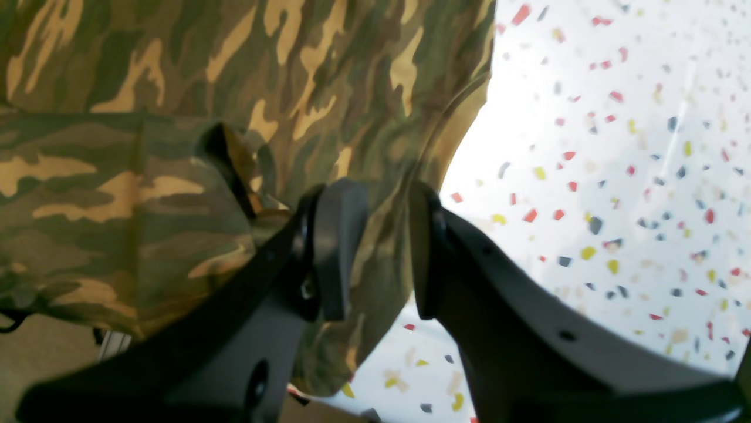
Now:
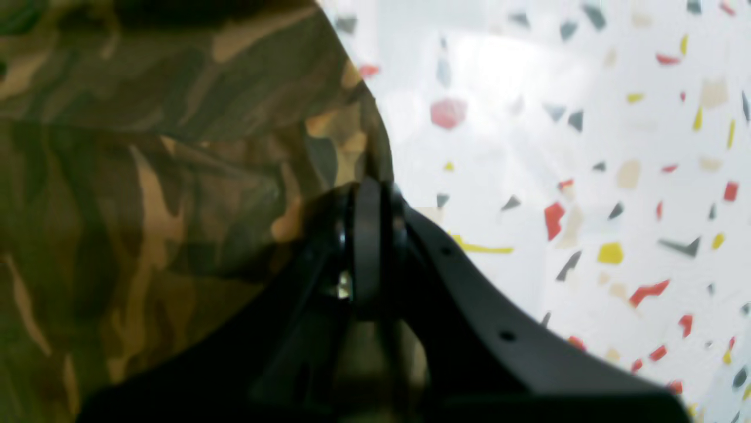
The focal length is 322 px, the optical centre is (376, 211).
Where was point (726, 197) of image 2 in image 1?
out of view
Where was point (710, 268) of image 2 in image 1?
[645, 20]
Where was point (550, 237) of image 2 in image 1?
out of view
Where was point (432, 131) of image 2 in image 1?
out of view
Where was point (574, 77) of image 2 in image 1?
out of view
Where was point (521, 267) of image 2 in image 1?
out of view
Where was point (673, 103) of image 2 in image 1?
out of view
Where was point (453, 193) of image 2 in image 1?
out of view
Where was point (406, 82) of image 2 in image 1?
out of view
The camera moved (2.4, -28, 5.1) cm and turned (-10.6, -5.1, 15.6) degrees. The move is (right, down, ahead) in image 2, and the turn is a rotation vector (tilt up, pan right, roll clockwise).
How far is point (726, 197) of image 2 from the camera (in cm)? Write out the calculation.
Same point in image 1: out of view, so can't triangulate
Estimated depth ≈ 14.5 cm
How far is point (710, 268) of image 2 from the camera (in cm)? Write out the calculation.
Same point in image 1: (645, 20)
Lens distortion: small
Without the rotation = (645, 20) rotated by (10.6, 5.1, -15.6) degrees = (663, -187)
Shift in y = -187 - 268 = -455 px
Pixels from centre = -187 - 211 = -398 px
Depth = (focal length × move down - pixels from centre × move ahead) / shift = (322 × (-28) - (-398) × 5.1) / (-455) = (-9016 - (-2029.8)) / (-455) = -6986.2 / (-455) = 15.4 cm
